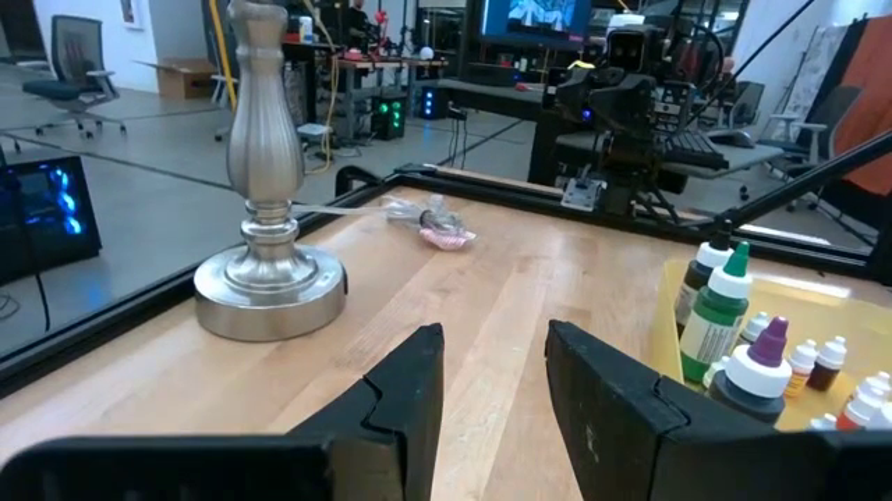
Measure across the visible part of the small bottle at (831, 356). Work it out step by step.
Actual size ≈ 4.8 cm
Edges: (818, 389), (840, 337)
Apparent size = √((840 − 818)² + (389 − 337)²) = 56 px
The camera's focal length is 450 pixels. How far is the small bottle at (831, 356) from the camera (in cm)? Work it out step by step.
Depth = focal length × actual size ÷ apparent size = 450 × 4.8 ÷ 56 = 38.6 cm
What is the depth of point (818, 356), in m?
0.366
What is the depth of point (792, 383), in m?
0.364
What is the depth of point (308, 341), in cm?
37.0
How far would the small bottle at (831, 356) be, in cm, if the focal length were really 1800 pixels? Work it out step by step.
Depth = focal length × actual size ÷ apparent size = 1800 × 4.8 ÷ 56 = 154.3 cm
